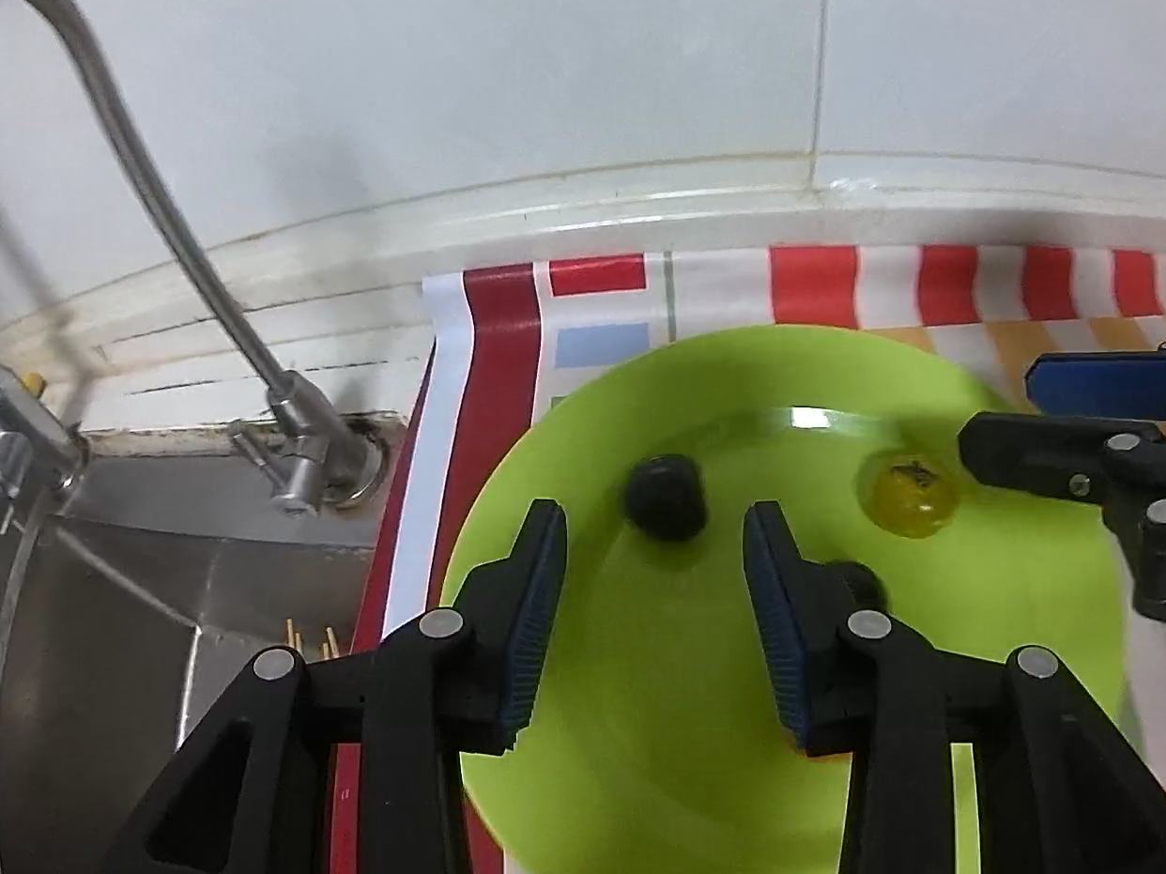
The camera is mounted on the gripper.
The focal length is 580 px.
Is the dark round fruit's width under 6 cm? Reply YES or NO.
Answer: YES
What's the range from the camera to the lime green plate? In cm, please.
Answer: 14.0 cm
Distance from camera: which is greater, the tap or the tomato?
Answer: The tap
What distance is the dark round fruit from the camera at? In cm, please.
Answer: 17.3 cm
